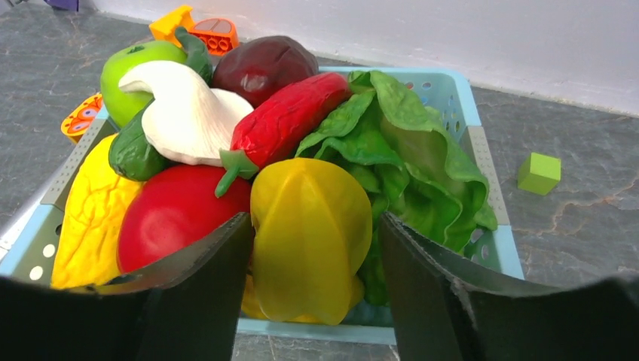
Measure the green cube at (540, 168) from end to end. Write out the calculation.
Actual span ≈ 3.4 cm
Opposite edges: (535, 192), (544, 155)
Apparent span = √((544 - 535)² + (192 - 155)²) = 38 px
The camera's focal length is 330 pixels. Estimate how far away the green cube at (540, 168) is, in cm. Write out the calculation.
Distance = focal length · actual span / apparent span = 330 · 3.4 / 38 = 29.5 cm
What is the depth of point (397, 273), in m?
0.114
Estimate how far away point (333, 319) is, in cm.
14.6
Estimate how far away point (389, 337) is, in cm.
16.6
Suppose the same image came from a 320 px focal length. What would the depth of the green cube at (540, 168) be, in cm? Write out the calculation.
Distance = focal length · actual span / apparent span = 320 · 3.4 / 38 = 28.6 cm
